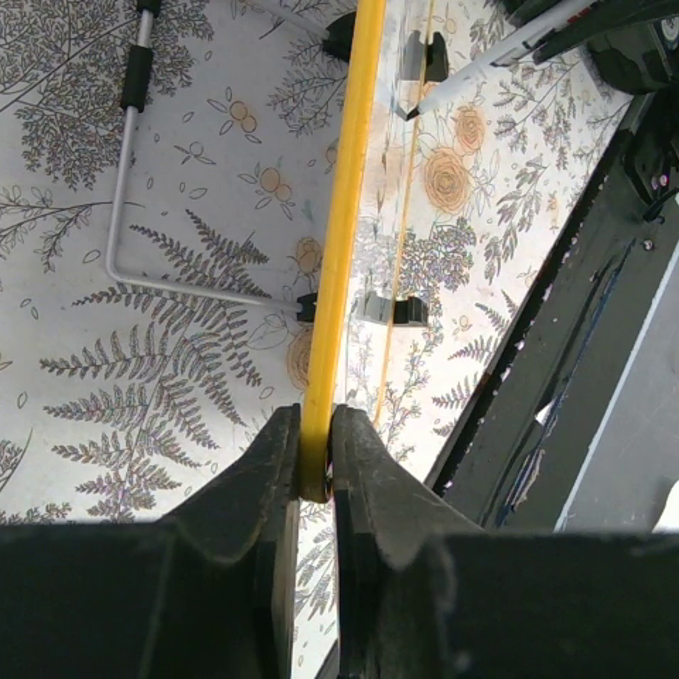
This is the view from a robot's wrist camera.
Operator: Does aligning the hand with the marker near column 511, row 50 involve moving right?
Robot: yes
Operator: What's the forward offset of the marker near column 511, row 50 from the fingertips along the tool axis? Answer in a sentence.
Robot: Moving straight along its axis, the tool tip reaches the level of the marker near column 511, row 50 after 0.152m.
